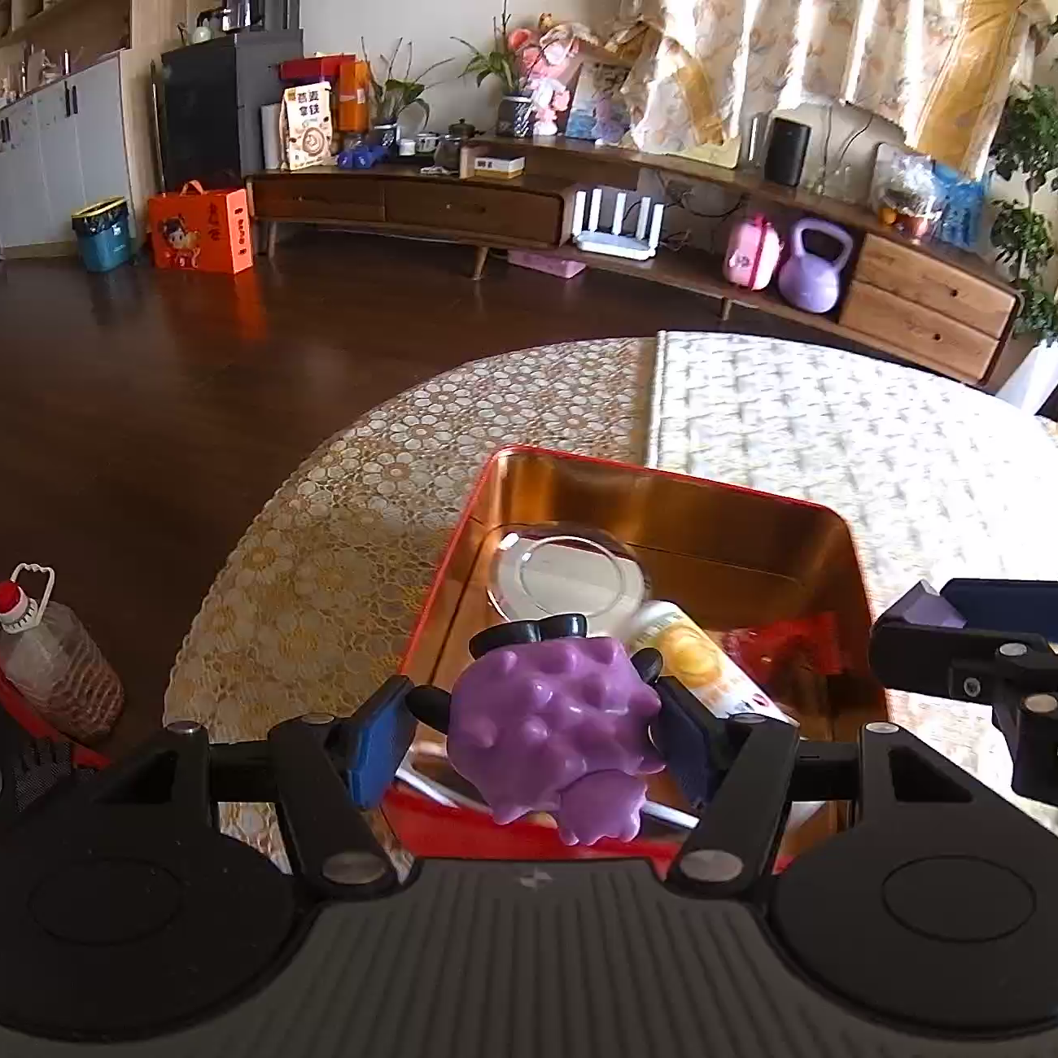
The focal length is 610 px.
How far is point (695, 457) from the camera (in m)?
0.40
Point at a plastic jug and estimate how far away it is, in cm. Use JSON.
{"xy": [56, 656], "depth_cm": 58.8}
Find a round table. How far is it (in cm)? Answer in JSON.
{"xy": [345, 522], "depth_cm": 34.1}
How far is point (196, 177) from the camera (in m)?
1.75
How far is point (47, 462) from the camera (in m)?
1.11
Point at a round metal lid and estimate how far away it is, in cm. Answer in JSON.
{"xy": [569, 580], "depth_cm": 27.7}
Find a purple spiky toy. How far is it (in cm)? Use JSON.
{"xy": [557, 725], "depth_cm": 12.6}
